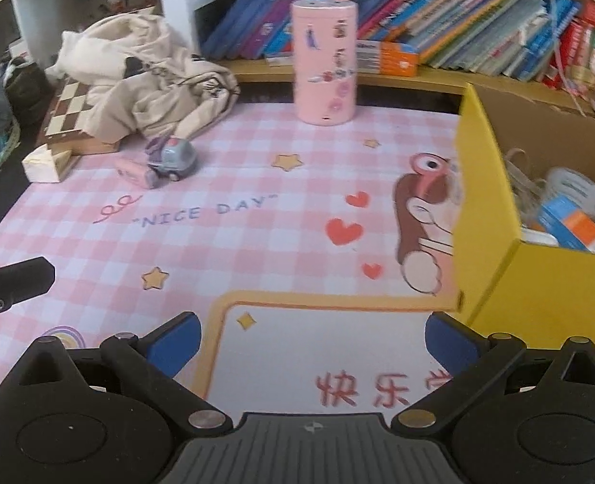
Determine whether the spot at column 49, row 41 or the pink eraser-like block at pixel column 132, row 170 is closer to the camera. Tell me briefly.
The pink eraser-like block at pixel column 132, row 170 is nearer.
How far do you reckon the spot at column 284, row 372 is from the pink eraser-like block at pixel column 132, row 170? Report lengths in m. Tell me briefly.
Just about 0.289 meters.
Which one's nearer, the spot at column 227, row 245 or the spot at column 284, row 372? Tell me briefly.
Closer: the spot at column 284, row 372
Work out which of the yellow box at pixel column 563, row 285 and the tall pink cylinder at pixel column 324, row 60 is closer to the camera. Tell me briefly.
The closer one is the yellow box.
If I'm looking through this camera, how far away is the small grey toy car at pixel column 173, row 160? Report lengths in m. Tell me briefly.
Around 0.378 meters.
Is the gap between the camera and the spot at column 87, row 141 smaller than 0.6 meters? Return a boolean.
true
please estimate depth for the spot at column 377, row 287
Report lengths in m. Tell me briefly.
That's 0.284 meters.
What's the distance to the spot at column 158, row 302 from the camera position? Report lengths in m. Tell me briefly.
Estimated at 0.284 meters.
